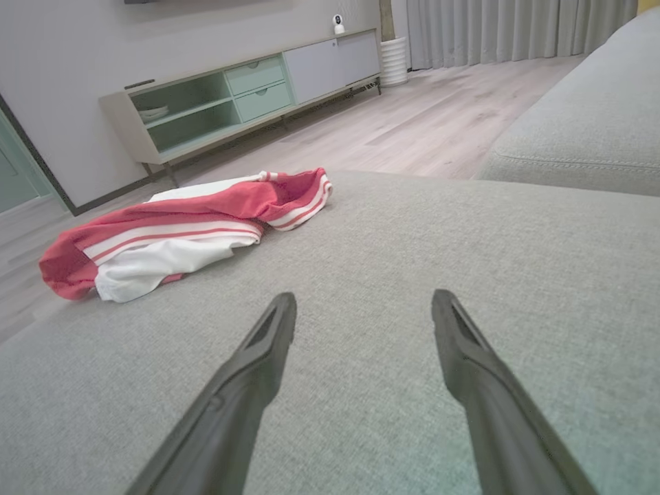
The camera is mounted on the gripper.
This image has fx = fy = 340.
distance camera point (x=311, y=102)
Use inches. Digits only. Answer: 98.3
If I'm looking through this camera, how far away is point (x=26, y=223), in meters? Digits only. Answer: 2.147
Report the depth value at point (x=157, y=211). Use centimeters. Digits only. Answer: 30.9
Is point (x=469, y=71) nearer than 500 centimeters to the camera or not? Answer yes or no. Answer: yes
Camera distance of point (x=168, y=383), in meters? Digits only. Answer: 0.199
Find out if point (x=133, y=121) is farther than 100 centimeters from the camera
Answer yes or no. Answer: yes
